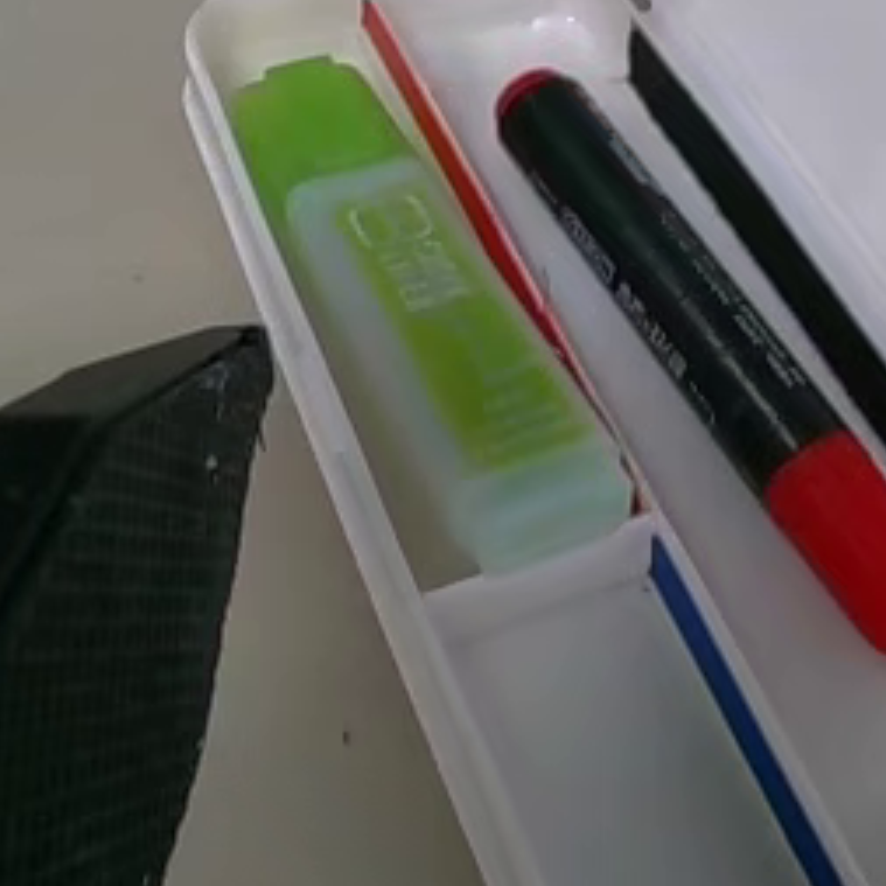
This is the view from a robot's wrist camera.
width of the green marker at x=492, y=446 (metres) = 0.029
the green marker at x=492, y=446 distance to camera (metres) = 0.202
